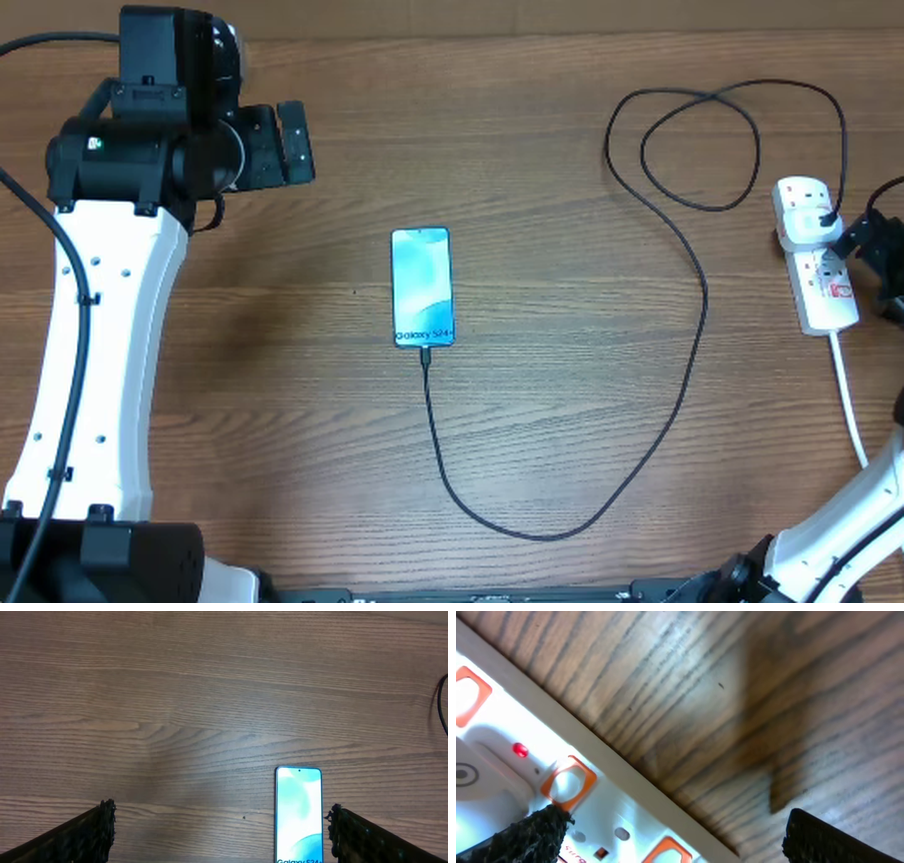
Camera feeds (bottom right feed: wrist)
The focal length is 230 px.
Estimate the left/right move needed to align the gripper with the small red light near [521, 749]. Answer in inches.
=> 2.5 inches to the left
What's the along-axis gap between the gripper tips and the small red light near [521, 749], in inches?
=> about 0.3 inches
